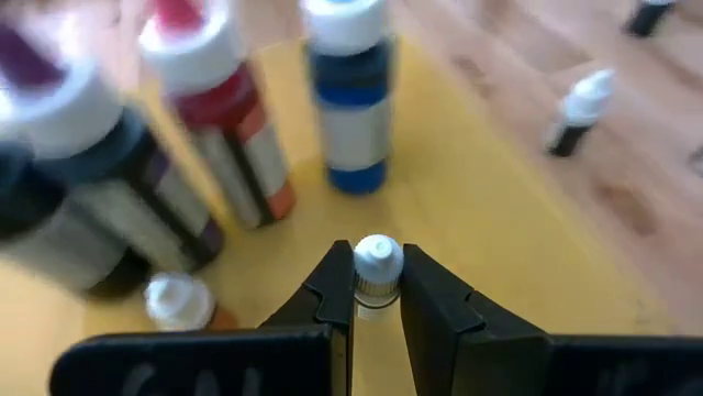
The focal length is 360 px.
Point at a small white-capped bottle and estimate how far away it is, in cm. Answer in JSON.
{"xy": [584, 103], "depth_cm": 16.6}
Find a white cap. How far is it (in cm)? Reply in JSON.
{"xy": [345, 22], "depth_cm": 11.2}
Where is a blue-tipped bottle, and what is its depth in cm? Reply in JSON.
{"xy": [349, 43], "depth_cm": 11.7}
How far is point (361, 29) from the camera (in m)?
0.114
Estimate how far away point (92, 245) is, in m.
0.133
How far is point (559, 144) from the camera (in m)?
0.188
